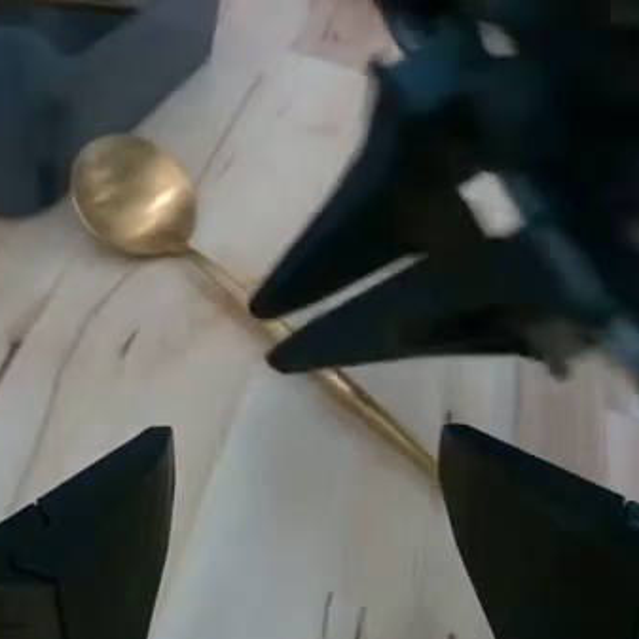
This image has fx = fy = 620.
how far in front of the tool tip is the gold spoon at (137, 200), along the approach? about 14.3 cm
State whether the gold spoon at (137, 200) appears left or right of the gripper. left
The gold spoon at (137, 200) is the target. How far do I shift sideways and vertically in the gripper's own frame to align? left 5.5 cm and up 2.8 cm
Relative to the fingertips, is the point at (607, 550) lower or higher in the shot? lower
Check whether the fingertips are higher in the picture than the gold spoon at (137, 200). no
